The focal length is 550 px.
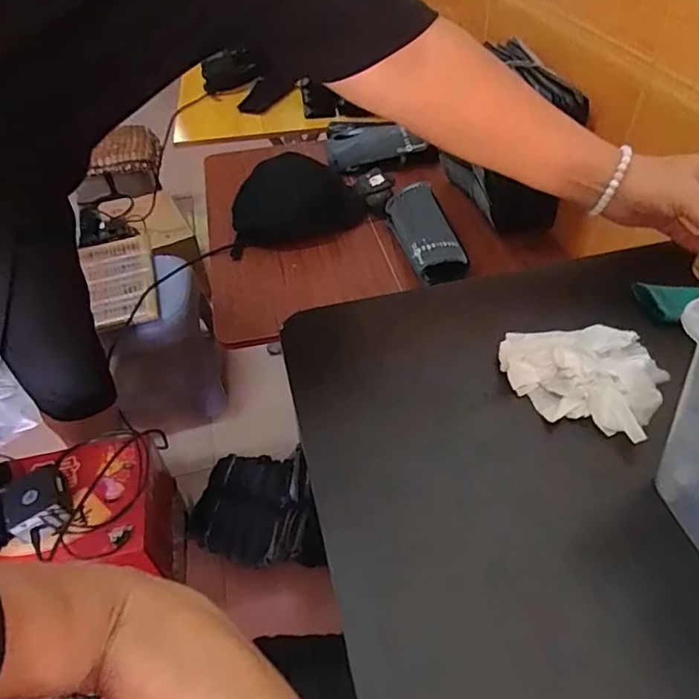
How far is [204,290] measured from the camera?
1.561 m

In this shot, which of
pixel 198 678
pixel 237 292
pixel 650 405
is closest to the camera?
pixel 198 678

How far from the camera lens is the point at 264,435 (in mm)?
1315

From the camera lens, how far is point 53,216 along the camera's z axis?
2.363ft

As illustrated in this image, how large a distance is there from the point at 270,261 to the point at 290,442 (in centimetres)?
52.5

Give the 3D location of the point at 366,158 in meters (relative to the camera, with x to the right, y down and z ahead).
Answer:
(0.035, -0.394, 1.104)

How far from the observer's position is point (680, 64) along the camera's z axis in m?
0.607

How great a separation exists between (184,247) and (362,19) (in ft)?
3.623

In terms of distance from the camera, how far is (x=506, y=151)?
49.2 cm

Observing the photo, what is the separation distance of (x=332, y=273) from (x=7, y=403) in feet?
2.700

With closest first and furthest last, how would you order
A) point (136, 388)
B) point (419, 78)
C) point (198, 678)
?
1. point (198, 678)
2. point (419, 78)
3. point (136, 388)

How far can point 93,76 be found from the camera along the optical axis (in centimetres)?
46.1

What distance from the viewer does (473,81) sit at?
1.520 ft

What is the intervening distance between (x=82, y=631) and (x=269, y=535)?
0.885 metres

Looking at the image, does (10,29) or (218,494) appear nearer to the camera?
(10,29)

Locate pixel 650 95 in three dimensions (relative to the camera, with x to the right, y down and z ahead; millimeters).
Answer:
(362, -305, 646)

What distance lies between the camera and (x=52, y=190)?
26.80 inches

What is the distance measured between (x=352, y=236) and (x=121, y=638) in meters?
0.757

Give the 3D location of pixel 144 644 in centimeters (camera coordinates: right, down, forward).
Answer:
(-10.6, 15.2, 28.8)

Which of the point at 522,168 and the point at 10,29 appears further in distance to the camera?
the point at 522,168

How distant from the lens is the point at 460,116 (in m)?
0.487

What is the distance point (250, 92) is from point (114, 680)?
1.580 metres

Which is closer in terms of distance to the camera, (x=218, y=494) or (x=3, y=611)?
(x=3, y=611)
